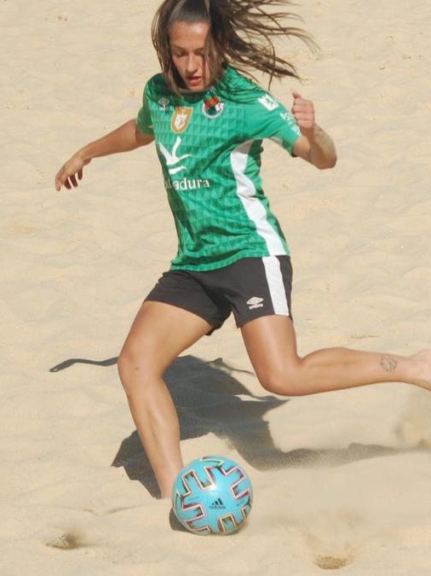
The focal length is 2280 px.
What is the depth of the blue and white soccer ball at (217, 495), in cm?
767.2
